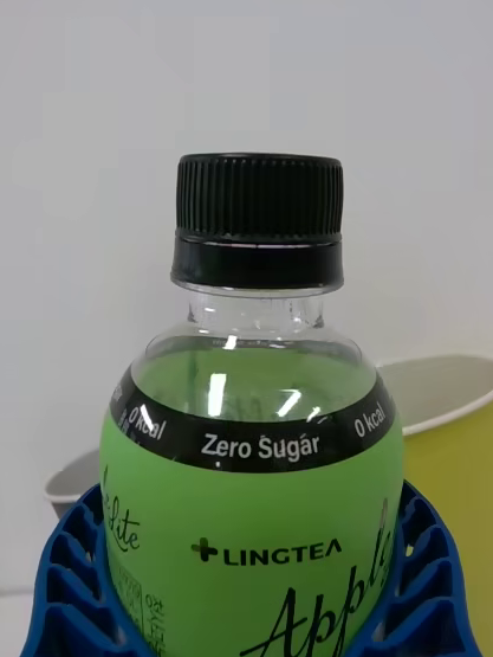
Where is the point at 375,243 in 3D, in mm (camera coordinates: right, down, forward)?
(125, -83, 447)

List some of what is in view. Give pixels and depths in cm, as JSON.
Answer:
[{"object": "light green bin", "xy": [469, 463], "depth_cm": 30.5}]

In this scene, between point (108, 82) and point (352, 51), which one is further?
point (108, 82)

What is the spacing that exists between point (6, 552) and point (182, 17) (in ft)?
2.525

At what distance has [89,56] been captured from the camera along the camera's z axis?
18.71 inches

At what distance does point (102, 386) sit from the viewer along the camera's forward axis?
0.579 meters

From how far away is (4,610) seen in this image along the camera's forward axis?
2.300ft

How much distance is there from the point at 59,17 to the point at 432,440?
0.536 meters

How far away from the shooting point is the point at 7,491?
0.681 m

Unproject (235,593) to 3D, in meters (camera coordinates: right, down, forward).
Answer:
(-0.003, 0.067, 0.117)

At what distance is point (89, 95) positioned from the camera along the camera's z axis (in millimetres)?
487

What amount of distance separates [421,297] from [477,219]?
0.086 metres

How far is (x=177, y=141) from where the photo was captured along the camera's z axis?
47.4 centimetres

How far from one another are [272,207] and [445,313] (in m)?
0.375

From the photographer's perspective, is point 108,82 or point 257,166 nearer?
point 257,166

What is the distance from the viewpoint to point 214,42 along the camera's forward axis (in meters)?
0.443

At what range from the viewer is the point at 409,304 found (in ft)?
1.483
